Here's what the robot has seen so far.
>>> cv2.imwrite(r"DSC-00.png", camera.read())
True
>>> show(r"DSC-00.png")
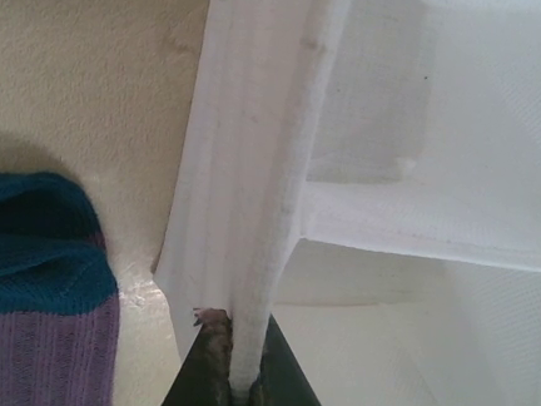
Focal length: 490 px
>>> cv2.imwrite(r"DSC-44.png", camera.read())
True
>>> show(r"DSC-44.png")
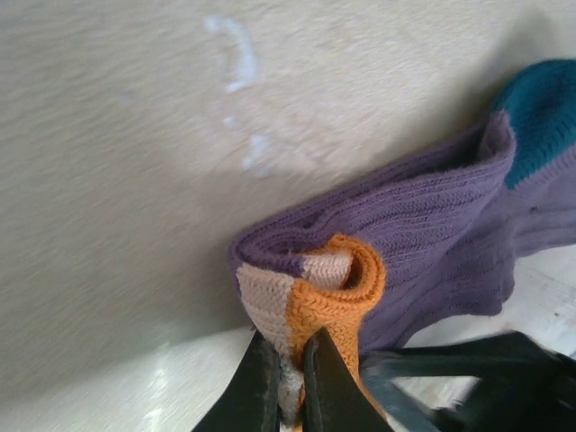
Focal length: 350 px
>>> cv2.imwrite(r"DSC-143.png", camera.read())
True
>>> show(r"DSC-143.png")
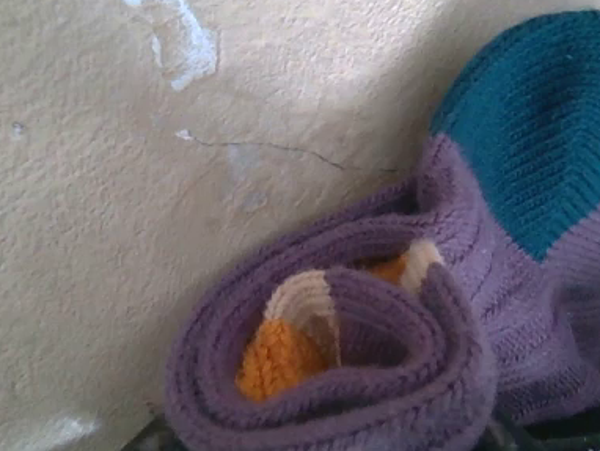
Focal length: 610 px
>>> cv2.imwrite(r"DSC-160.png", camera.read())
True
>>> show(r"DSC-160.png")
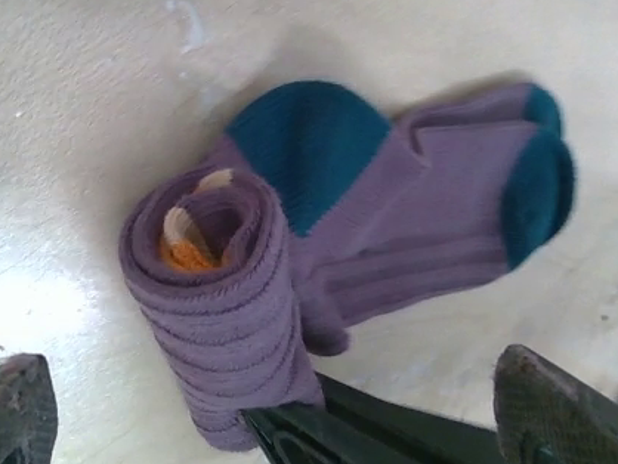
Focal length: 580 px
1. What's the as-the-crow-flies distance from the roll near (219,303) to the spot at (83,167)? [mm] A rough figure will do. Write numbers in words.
Fifty millimetres.
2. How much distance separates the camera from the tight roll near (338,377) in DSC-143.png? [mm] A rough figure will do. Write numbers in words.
Seventy-eight millimetres.
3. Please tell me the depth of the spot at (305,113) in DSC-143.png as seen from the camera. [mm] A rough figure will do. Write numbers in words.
Ninety-three millimetres.
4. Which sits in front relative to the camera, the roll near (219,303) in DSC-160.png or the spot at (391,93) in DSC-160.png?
The roll near (219,303) in DSC-160.png.
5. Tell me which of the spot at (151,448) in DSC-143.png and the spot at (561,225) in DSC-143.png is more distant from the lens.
The spot at (561,225) in DSC-143.png.
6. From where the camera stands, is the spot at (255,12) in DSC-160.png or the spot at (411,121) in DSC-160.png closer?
The spot at (255,12) in DSC-160.png.
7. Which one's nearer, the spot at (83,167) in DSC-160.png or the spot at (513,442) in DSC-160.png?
The spot at (513,442) in DSC-160.png.
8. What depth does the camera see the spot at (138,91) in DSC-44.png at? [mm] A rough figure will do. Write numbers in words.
Sixty-three millimetres.
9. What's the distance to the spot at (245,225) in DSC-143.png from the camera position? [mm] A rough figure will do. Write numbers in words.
Ninety-three millimetres.
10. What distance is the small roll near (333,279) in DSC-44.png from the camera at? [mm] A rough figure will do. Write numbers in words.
Eighty-five millimetres.
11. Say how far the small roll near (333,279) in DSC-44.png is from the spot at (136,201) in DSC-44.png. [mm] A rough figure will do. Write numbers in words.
Forty-eight millimetres.
